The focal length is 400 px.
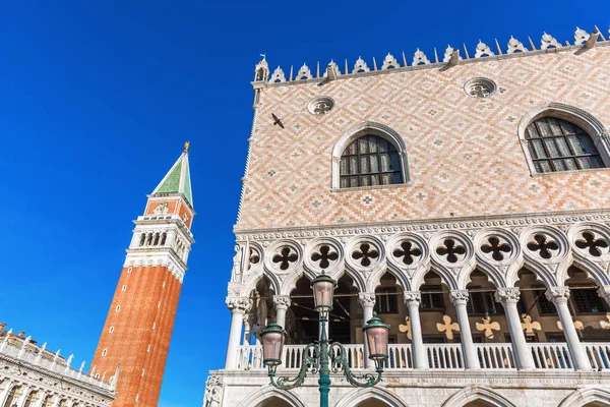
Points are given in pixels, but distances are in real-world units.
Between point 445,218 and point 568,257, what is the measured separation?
2920 mm

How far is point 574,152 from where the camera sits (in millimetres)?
11703

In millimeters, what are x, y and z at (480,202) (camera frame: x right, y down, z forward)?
(4723, -14, 10836)

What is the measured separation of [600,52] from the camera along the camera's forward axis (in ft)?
43.6

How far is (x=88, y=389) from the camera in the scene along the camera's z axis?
1214 inches

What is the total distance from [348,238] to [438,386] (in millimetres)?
4158

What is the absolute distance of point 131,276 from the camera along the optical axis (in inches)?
1651

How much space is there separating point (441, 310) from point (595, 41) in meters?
10.3

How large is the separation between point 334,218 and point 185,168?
152 ft

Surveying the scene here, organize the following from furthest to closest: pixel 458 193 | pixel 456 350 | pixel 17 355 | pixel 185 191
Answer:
pixel 185 191
pixel 17 355
pixel 458 193
pixel 456 350

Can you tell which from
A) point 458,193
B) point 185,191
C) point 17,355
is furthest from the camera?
point 185,191

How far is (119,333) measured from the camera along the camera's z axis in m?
37.7

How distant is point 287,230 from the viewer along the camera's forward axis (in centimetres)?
1138

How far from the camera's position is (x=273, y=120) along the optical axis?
1441cm

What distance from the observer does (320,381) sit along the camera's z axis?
5531 mm

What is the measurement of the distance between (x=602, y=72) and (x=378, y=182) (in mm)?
7967

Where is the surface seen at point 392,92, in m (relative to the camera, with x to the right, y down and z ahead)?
(3.06, -3.87, 13.98)

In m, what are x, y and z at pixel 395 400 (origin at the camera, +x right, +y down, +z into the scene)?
(1.91, 4.13, 8.45)

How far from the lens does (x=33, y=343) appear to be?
100 ft

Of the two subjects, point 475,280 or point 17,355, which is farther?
point 17,355

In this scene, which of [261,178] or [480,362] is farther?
[261,178]

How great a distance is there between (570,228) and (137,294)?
38744 millimetres
